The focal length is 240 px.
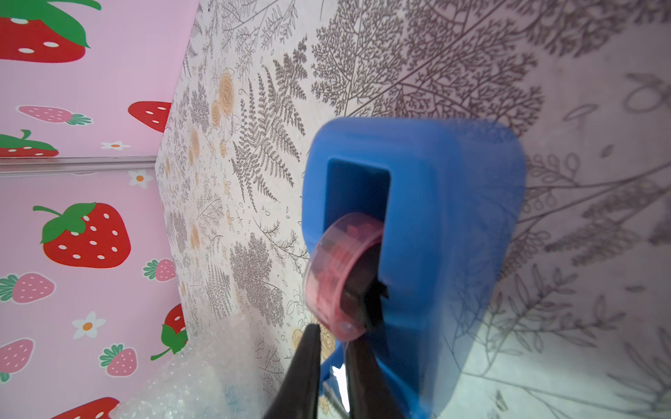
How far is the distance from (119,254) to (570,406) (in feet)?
3.075

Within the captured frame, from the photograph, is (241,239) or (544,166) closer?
(544,166)

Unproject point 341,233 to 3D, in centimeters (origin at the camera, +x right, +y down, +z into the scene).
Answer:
(0.3, 0.8, 7.1)

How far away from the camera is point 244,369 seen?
224mm

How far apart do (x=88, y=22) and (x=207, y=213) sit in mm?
270

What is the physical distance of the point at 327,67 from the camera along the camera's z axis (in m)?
0.134

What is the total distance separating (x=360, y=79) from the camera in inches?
4.67

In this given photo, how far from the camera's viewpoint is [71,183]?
651 mm

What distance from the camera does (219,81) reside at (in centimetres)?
25.5

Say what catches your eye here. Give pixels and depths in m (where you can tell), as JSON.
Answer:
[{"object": "dispenser", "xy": [453, 217]}, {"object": "pink tape roll", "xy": [337, 276], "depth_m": 0.065}]

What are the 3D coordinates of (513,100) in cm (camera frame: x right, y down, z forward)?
(5.9, -3.2, 7.6)

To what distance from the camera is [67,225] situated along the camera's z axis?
634mm

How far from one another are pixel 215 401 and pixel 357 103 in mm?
242

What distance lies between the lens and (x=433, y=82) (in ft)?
0.306

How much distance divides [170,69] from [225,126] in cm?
26.4

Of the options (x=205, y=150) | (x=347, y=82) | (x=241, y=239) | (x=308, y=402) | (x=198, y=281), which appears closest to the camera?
(x=308, y=402)

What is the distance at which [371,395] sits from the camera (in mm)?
62
